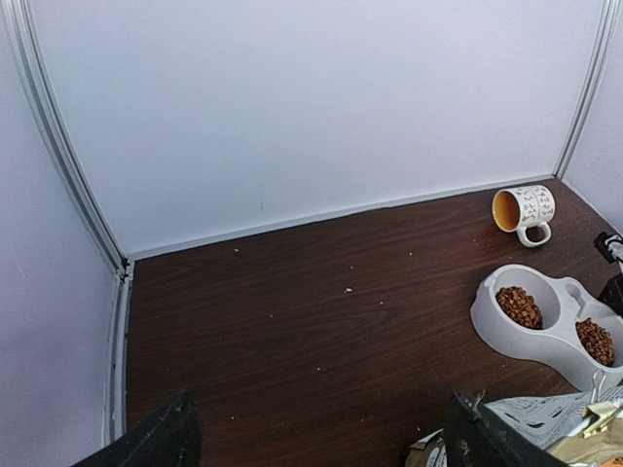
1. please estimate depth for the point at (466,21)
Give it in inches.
About 18.4 inches.
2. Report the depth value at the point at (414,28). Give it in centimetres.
About 46.1 centimetres.
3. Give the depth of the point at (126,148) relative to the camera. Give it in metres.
About 0.453 metres.
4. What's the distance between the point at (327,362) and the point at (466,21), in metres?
About 0.628 metres.
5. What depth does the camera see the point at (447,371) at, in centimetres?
About 40.4 centimetres.
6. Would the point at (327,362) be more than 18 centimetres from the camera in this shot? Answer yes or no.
Yes.
